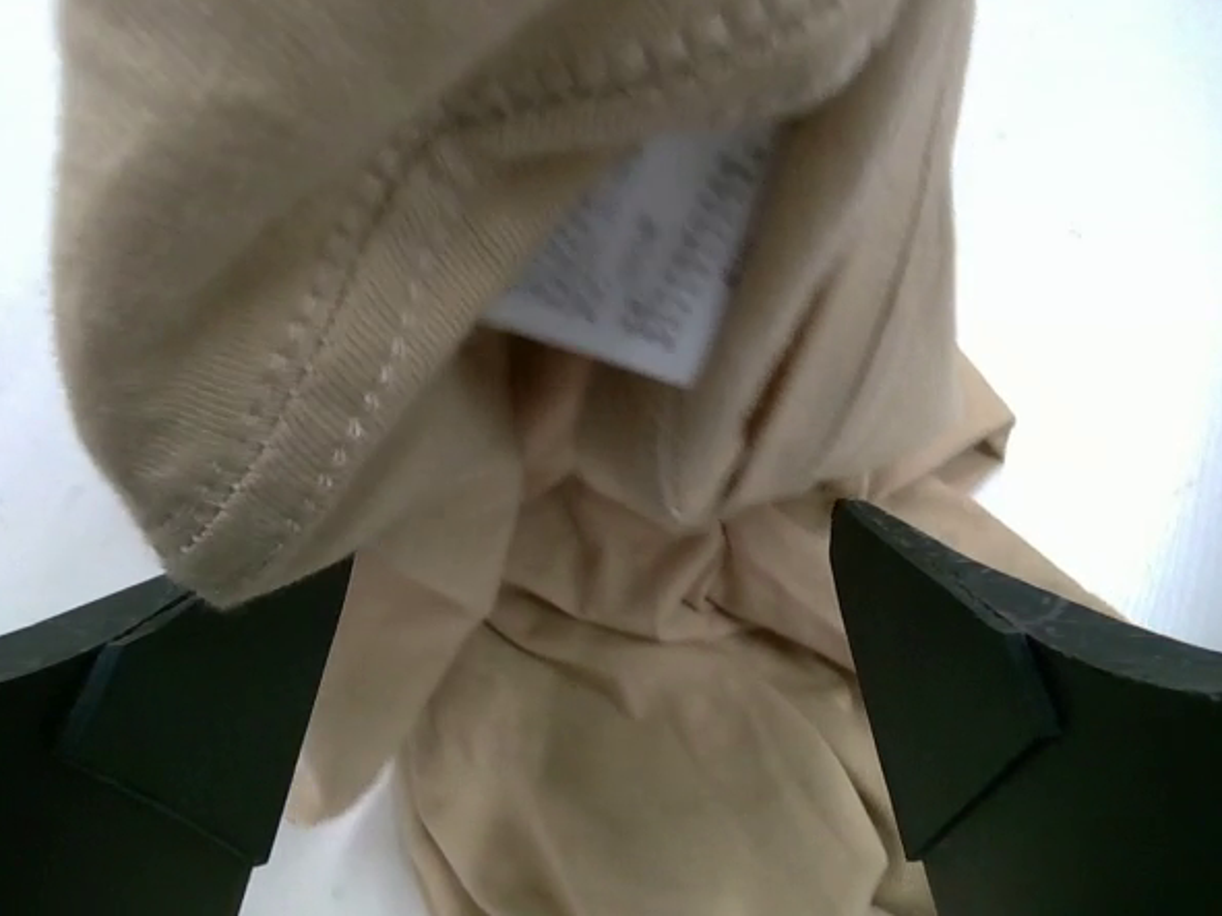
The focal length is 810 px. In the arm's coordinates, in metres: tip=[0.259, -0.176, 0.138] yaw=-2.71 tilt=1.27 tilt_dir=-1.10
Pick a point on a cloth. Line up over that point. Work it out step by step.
Cloth: at (631, 699)
Spot straight below the gripper: (640, 608)
Error right in the image ≈ -0.004 m
Error up in the image ≈ -0.026 m
Image right, in the arm's axes = (cos(yaw), sin(yaw)) = (cos(-2.71), sin(-2.71)) = (-0.908, -0.418)
Image up, in the arm's axes = (-sin(yaw), cos(yaw)) = (0.418, -0.908)
Move = error right * image right + error up * image up = -0.004 * (-0.908, -0.418) + (-0.026) * (0.418, -0.908) = (-0.007, 0.025) m
New position = tip + move = (0.259, -0.176) + (-0.007, 0.025) = (0.252, -0.151) m
Length of the move = sqrt((-0.007)^2 + 0.025^2) = 0.026 m
Lined up to begin with (within 0.02 m)? 0.026 >= 0.02, so no
